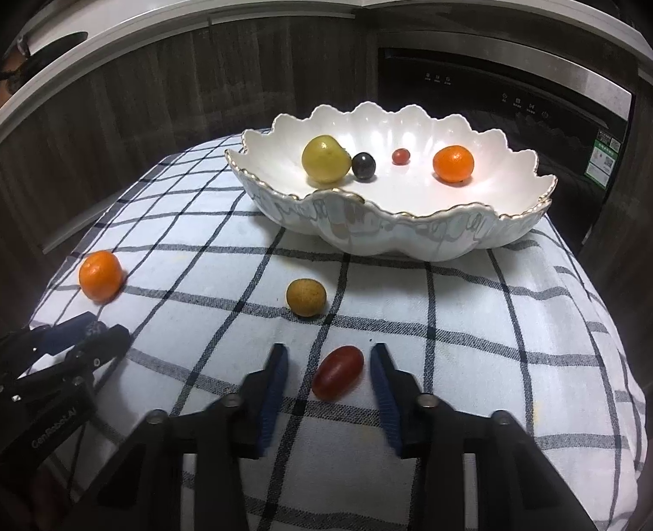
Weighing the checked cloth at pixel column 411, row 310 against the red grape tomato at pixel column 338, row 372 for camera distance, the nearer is the red grape tomato.
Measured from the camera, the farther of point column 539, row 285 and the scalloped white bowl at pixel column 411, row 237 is point column 539, row 285.
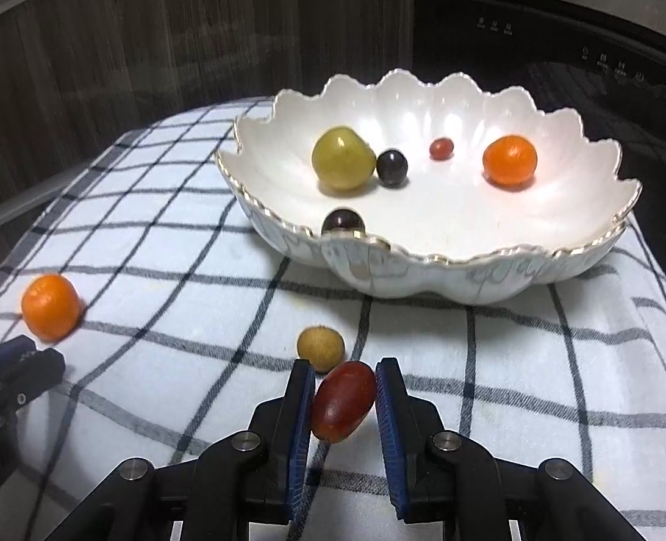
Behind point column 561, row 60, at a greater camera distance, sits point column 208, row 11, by 8.7 centimeters.
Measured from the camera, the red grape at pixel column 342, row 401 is 10.8 centimeters away.
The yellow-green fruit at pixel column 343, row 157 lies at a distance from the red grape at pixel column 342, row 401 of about 19.4 centimeters.
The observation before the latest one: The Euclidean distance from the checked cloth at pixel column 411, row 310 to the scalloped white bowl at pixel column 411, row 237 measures 4.8 centimeters.
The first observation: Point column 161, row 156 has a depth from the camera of 47.9 centimeters.
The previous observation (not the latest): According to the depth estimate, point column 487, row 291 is 15.6 centimeters from the camera.
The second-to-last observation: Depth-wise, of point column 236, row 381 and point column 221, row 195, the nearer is point column 236, row 381.
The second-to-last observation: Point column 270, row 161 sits 25.1 centimeters from the camera.
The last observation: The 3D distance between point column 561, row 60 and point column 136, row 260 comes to 55.0 centimeters.
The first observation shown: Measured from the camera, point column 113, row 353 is 12.3 centimeters away.
